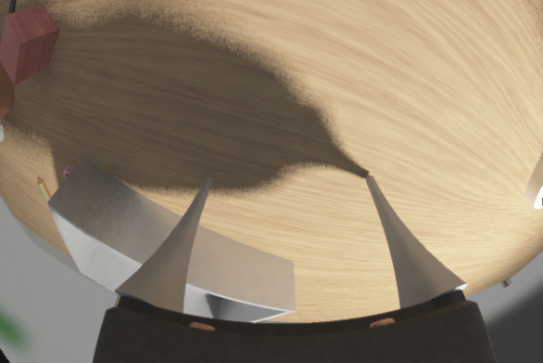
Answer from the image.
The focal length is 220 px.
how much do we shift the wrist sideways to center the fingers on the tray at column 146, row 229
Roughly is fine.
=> Left 8 cm.
